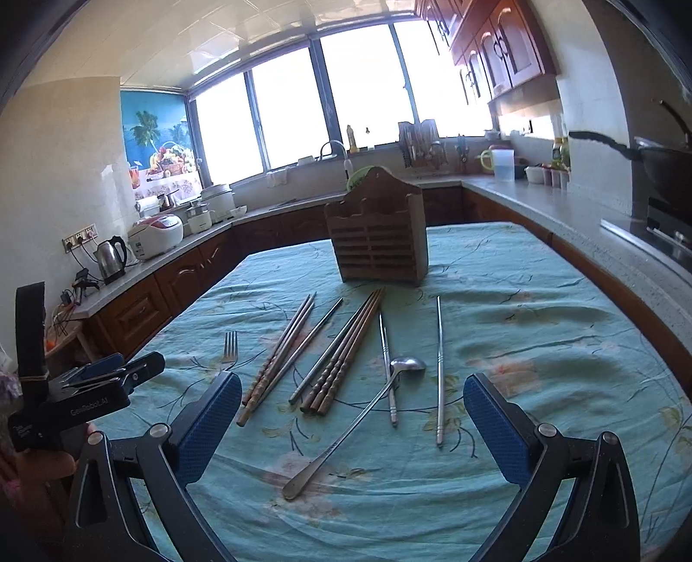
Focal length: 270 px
Query: Work out how far the spot at pixel (417,374) is from the camera's viewpoint.
Result: 22.3 cm
Query: Work out how far the spot at pixel (523,168) is from the camera's viewpoint.
Result: 101.9 cm
Query: Work out how far the spot at pixel (301,178) is from the camera's viewpoint.
Result: 175.4 cm
Query: Work out how far the spot at pixel (278,398) is from the camera's viewpoint.
Result: 22.8 cm
Query: Work out how far the spot at pixel (180,311) is from the camera's viewpoint.
Result: 106.3 cm
